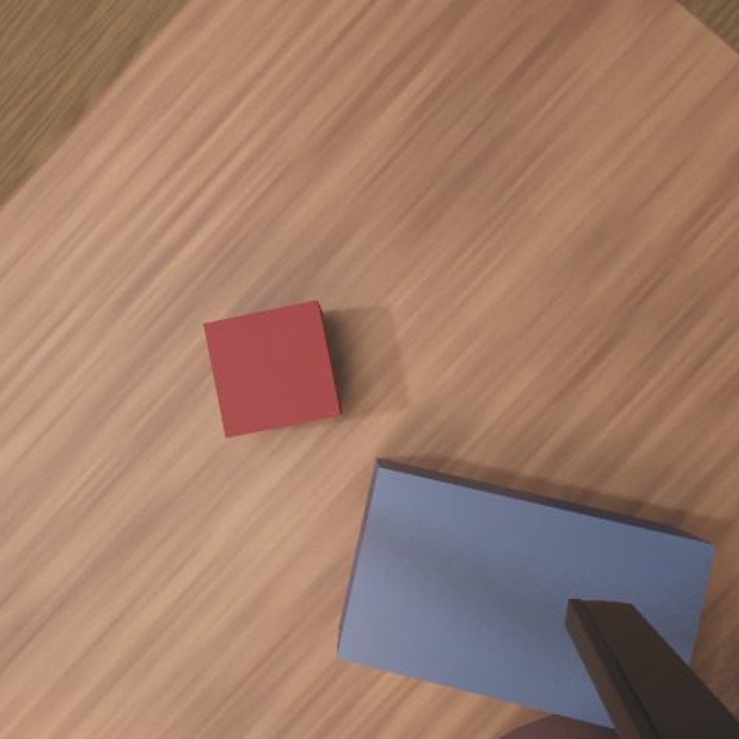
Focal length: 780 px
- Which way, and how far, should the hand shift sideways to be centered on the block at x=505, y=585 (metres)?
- Right: 0.05 meters.
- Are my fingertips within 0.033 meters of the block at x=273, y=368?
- Nope.
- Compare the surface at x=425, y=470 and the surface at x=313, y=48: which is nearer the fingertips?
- The surface at x=425, y=470.
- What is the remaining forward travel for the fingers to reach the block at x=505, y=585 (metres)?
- 0.06 meters.
